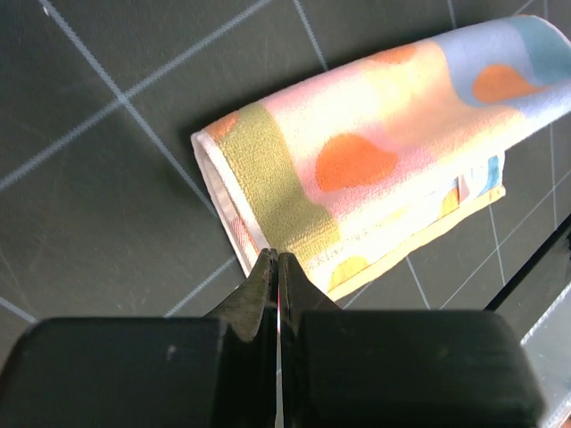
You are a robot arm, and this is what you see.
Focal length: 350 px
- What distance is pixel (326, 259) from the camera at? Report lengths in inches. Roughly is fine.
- 10 in
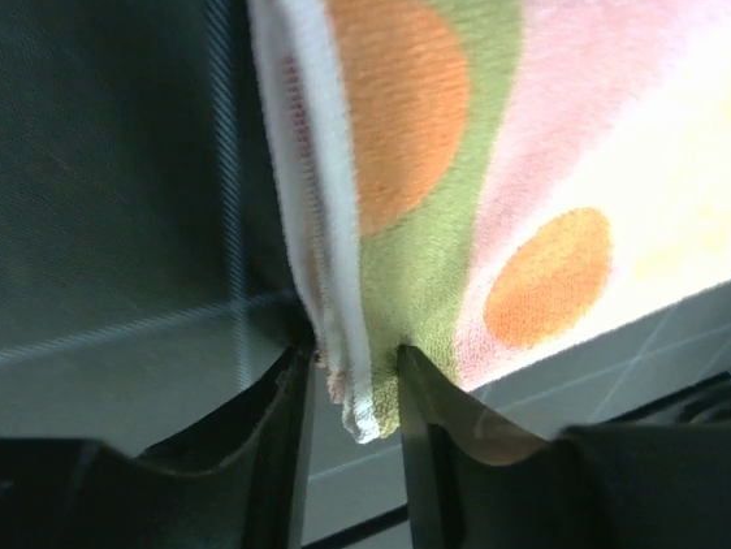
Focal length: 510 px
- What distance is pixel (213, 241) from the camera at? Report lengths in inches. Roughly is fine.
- 4 in
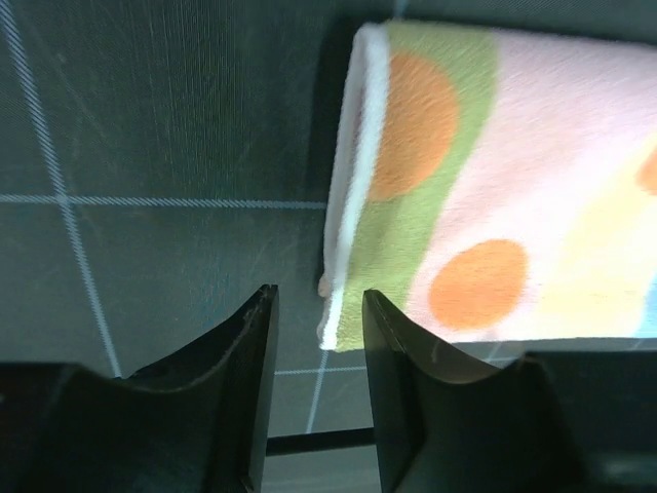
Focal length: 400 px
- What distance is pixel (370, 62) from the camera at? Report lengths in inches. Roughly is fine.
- 4 in
